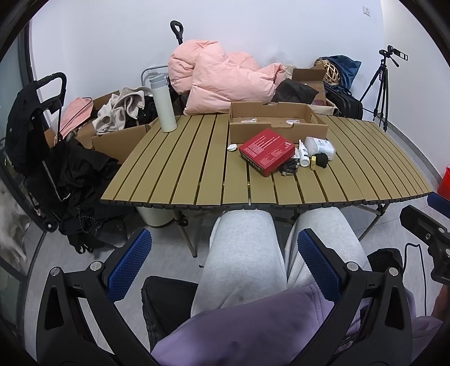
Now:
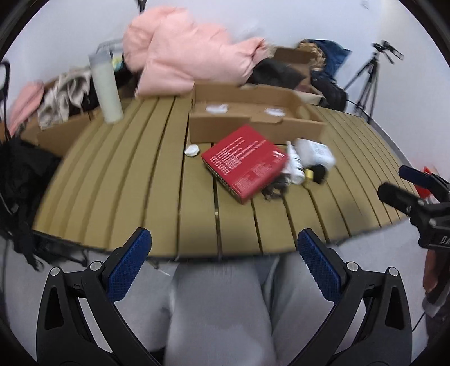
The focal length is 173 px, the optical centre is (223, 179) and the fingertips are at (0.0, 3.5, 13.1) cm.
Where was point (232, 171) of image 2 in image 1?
[258, 155]
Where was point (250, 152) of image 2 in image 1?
[270, 143]
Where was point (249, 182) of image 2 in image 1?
[268, 160]
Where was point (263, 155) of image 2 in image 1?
[278, 145]
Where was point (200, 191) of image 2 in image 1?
[238, 171]
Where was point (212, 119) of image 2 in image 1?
[244, 125]
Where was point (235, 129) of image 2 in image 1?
[260, 131]
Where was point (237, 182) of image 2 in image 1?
[261, 160]
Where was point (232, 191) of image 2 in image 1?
[258, 167]
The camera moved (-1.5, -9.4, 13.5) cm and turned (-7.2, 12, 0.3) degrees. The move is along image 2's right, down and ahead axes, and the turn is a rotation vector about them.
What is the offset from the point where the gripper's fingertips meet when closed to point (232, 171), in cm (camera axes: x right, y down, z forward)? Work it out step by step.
In image 1: (258, 155)
Lens distortion: small
Corrected for the turn = (258, 155) rotated by (7.2, -12, -0.3) degrees = (221, 133)
Shift in y = 133 - 171 = -38 px
Pixels from centre = 133 - 179 = -46 px
Depth = (focal length * move down - pixels from centre * move ahead) / shift = (173 * (-9.4) - (-46) * 13.5) / (-38) = (-1626.2 - (-621)) / (-38) = -1005.2 / (-38) = 26.5 cm
Right of the camera = (x - centre x) * depth / focal length = (232 - 223) * 26.5 / 173 = 1.4 cm
Down from the camera = (y - centre y) * depth / focal length = (171 - 179) * 26.5 / 173 = -1.2 cm
Offset = (right, down, depth) - fingertips = (1.4, -1.2, 26.5) - (0.0, 3.5, 13.1) = (1.4, -4.7, 13.4) cm
Would the fingertips close on that exact spot? no
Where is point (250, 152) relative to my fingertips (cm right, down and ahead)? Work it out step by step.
In image 1: (270, 143)
Lens distortion: small
Corrected for the turn = (270, 143) rotated by (7.2, -12, -0.3) degrees = (233, 121)
Shift in y = 121 - 152 = -31 px
Pixels from centre = 121 - 179 = -58 px
Depth = (focal length * move down - pixels from centre * move ahead) / shift = (173 * (-9.4) - (-58) * 13.5) / (-31) = (-1626.2 - (-783)) / (-31) = -843.2 / (-31) = 27.2 cm
Right of the camera = (x - centre x) * depth / focal length = (250 - 223) * 27.2 / 173 = 4.2 cm
Down from the camera = (y - centre y) * depth / focal length = (152 - 179) * 27.2 / 173 = -4.2 cm
Offset = (right, down, depth) - fingertips = (4.2, -4.2, 27.2) - (0.0, 3.5, 13.1) = (4.2, -7.7, 14.1) cm
Would the fingertips close on that exact spot? no
